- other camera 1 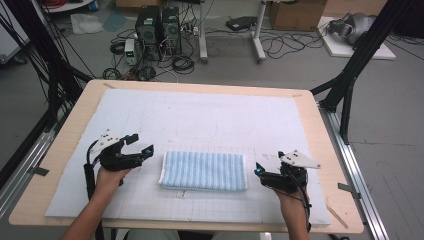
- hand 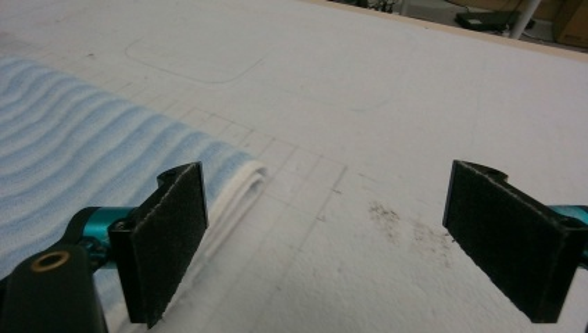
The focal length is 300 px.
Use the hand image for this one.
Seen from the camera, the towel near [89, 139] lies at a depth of two hundred twenty-seven millimetres.
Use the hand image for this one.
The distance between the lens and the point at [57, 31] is three hundred fifty-three millimetres.
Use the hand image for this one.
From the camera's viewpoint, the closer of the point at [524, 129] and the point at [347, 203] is the point at [347, 203].
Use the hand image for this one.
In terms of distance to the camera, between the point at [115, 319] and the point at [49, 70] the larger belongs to the point at [49, 70].
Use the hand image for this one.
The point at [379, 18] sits three hundred eighty-three millimetres from the camera.
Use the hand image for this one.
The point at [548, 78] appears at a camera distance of two hundred ninety millimetres.
